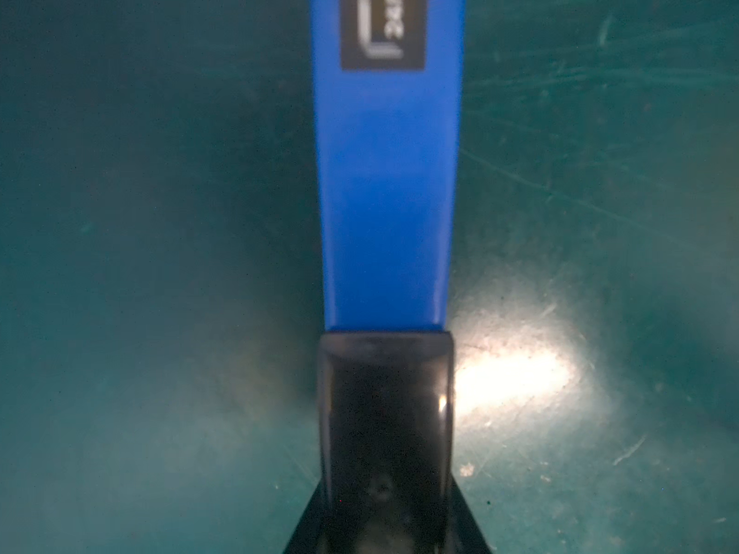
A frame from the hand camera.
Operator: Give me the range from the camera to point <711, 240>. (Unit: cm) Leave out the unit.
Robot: 8.8
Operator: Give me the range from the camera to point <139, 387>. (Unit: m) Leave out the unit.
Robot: 0.116
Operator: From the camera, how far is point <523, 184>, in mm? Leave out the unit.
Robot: 89
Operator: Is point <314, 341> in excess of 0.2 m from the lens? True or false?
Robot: false
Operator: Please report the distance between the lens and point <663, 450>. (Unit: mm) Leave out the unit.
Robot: 107
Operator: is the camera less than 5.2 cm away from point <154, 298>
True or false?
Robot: false
